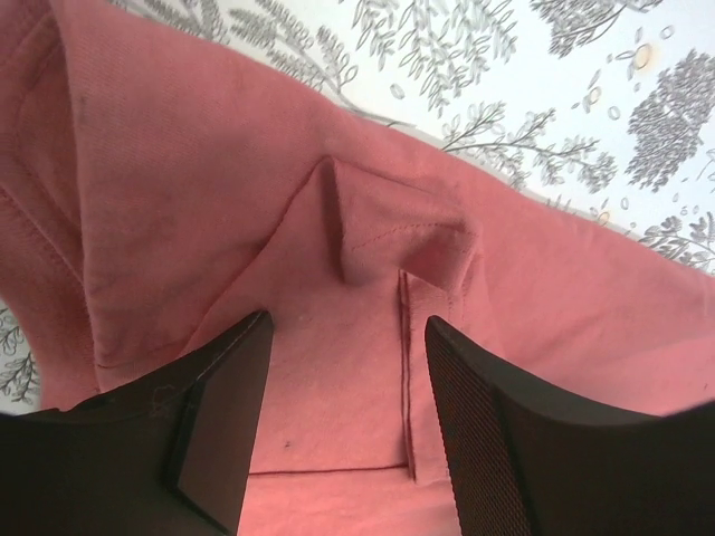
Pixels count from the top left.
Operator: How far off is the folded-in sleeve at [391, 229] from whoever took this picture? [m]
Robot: Roughly 0.145 m.
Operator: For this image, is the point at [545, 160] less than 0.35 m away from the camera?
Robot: yep
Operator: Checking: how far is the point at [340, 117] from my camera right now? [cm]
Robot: 13.0 cm, roughly.
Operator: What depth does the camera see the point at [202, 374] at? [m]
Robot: That's 0.091 m.
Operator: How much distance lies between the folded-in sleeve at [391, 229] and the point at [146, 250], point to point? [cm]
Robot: My estimate is 7.4 cm.
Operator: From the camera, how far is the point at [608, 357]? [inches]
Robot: It's 10.1 in away.
